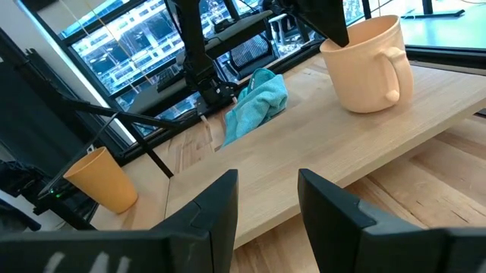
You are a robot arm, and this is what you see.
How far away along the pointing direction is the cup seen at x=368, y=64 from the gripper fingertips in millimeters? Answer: 171 mm
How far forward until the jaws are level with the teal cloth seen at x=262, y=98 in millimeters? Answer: 388 mm
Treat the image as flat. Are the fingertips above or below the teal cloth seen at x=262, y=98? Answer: below
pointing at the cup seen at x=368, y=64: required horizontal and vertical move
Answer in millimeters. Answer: 115 mm to the right and 36 mm up
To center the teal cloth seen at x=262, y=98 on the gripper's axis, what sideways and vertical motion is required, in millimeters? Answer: 17 mm to the right and 45 mm down
